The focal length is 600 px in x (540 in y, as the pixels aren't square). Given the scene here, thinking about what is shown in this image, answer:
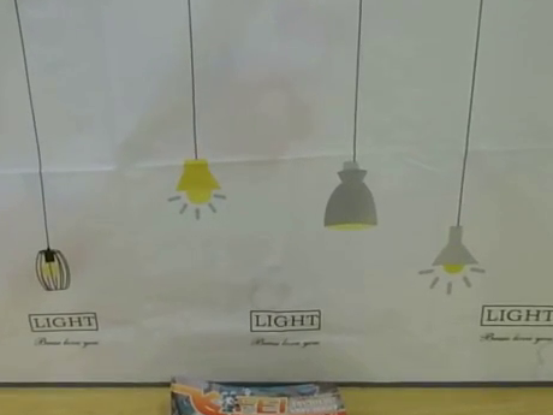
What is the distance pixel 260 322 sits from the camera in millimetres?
789

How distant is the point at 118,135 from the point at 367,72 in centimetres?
29.7

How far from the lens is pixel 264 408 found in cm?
74.1

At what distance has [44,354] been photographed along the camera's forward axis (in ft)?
2.55

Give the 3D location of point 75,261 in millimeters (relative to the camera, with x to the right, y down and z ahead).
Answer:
(-255, 76, 734)

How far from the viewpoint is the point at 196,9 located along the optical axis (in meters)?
0.66

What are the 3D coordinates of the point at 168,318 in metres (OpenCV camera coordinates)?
(-0.143, 0.161, 0.776)

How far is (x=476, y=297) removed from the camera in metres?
0.81

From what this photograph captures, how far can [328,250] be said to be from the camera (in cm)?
77.5

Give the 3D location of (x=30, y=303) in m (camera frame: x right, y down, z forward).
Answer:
(-0.322, 0.140, 0.749)

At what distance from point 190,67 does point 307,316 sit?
37.9 cm

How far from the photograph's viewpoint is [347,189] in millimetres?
754

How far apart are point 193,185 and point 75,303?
0.24 m

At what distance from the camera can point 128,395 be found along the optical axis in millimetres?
778

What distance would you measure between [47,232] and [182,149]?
0.20 meters

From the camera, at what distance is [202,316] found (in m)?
0.78
